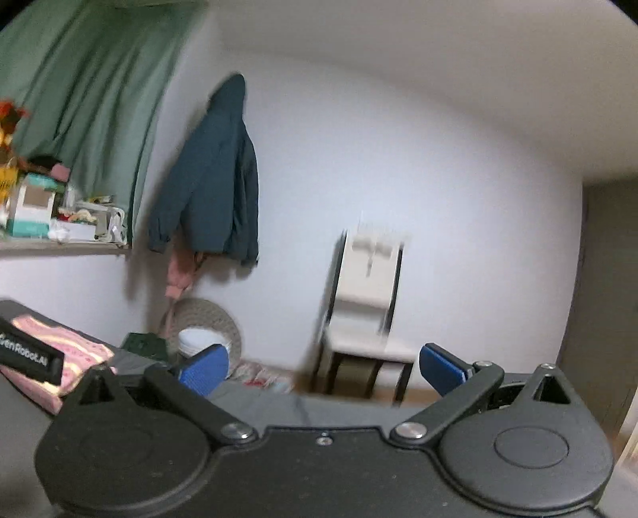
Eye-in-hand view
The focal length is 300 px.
- Give me the direct distance from the point at x=478, y=235 to the point at x=392, y=269.
[1] 0.40 m
[2] 0.66 m
- 2
- What's the camera depth reading for the point at x=392, y=269?
[1] 0.74 m
[2] 1.58 m
[3] 7.22 m
[4] 3.38 m
- 2
- What is the depth value of the point at x=365, y=118?
[1] 3.24 m
[2] 6.84 m
[3] 1.53 m
- 3
- How far does the point at x=434, y=149 lie from the point of view of this shot?
[1] 3.25 m
[2] 1.60 m
- 2
- Estimate depth: the point at x=478, y=235.
[1] 1.70 m
[2] 2.73 m
- 1
- In this picture, how far from the camera is the point at x=276, y=333?
[1] 1.63 m
[2] 3.29 m
- 1
